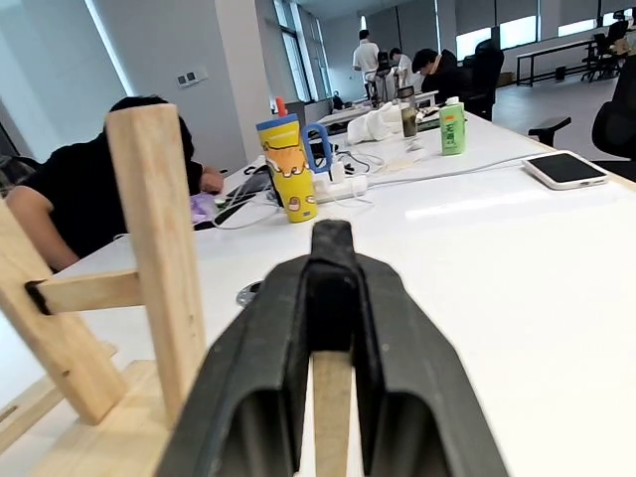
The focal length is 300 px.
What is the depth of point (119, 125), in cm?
14.8
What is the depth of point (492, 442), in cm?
4.8
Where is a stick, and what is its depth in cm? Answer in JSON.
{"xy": [332, 397], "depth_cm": 8.7}
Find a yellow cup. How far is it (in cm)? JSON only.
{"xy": [288, 165], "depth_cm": 59.3}
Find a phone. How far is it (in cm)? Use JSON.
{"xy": [564, 169], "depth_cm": 51.3}
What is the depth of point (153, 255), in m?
0.17
